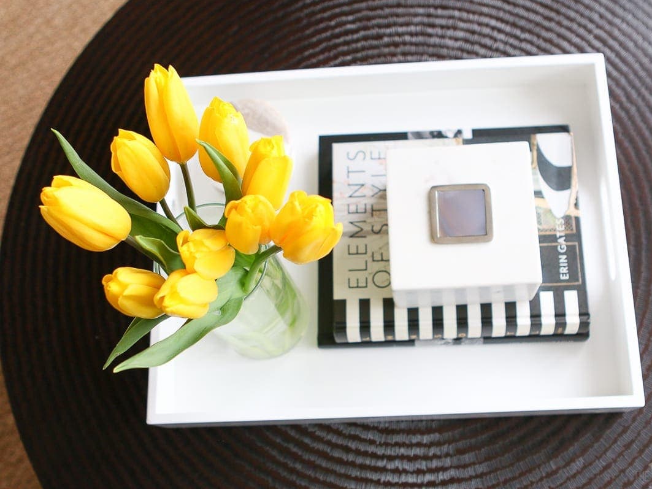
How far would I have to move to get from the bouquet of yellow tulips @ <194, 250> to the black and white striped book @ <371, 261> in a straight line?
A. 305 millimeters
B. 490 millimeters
A. 305 millimeters
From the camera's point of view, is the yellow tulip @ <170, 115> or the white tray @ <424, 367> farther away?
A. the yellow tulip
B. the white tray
B. the white tray
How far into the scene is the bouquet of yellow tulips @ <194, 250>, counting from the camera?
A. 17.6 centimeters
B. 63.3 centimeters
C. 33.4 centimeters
B. 63.3 centimeters
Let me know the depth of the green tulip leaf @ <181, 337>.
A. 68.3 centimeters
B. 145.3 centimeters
A. 68.3 centimeters
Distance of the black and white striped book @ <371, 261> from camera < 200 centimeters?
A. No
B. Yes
B. Yes
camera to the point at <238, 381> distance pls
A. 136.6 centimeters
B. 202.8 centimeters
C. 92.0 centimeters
C. 92.0 centimeters
